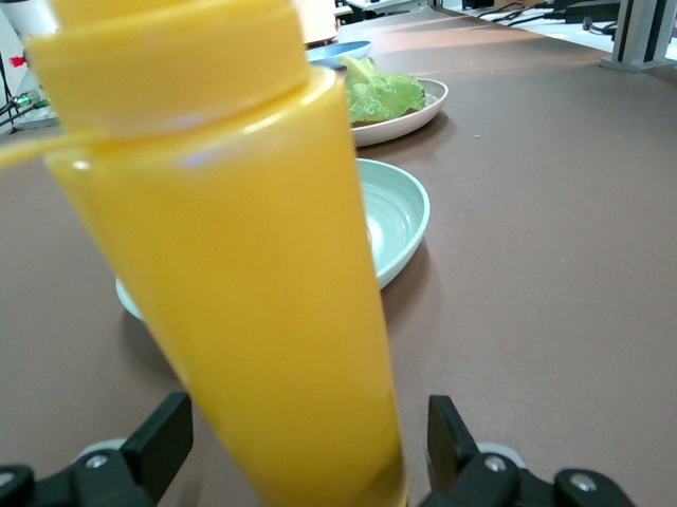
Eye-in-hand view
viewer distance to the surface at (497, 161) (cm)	33.9
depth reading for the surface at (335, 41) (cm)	117.8
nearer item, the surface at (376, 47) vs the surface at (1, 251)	surface at (1, 251)
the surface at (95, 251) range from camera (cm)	33.9
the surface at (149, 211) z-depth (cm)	5.1
